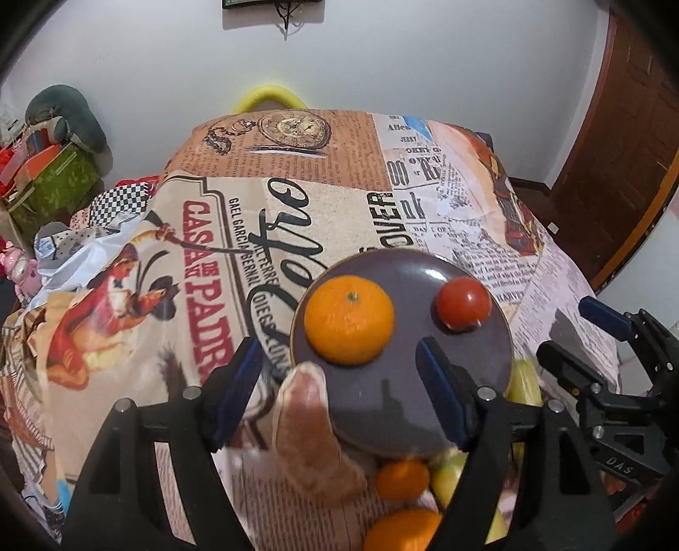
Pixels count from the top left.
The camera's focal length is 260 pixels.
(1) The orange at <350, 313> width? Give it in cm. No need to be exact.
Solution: 6
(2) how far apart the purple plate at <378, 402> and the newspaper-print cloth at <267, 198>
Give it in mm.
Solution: 280
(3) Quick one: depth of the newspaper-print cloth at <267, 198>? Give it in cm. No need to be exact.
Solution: 33
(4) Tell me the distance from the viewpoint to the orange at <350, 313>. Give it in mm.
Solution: 174
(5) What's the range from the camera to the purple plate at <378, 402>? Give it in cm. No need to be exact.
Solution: 18
